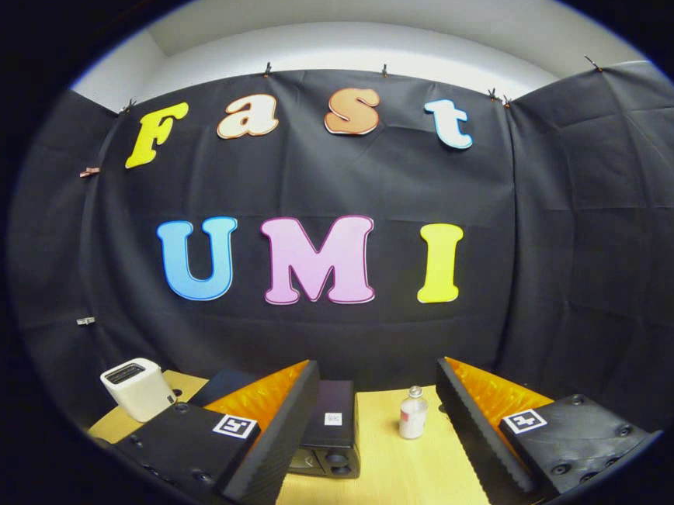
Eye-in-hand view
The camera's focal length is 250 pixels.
<question>Which is nearest the camera out of the surface at x=332, y=395 and the surface at x=328, y=110? Return JSON.</question>
<answer>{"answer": "surface at x=332, y=395"}</answer>
<question>Find which of the surface at x=241, y=395 and the surface at x=461, y=150 lies farther from the camera. Return JSON.</question>
<answer>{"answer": "surface at x=461, y=150"}</answer>
<question>Camera distance of the surface at x=492, y=274, in cm? Round it. Return JSON.</question>
<answer>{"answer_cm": 90}</answer>
<question>How far does the surface at x=473, y=229 lie from the point of view of this shot, in cm? Round it. Return JSON.</question>
<answer>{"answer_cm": 89}</answer>
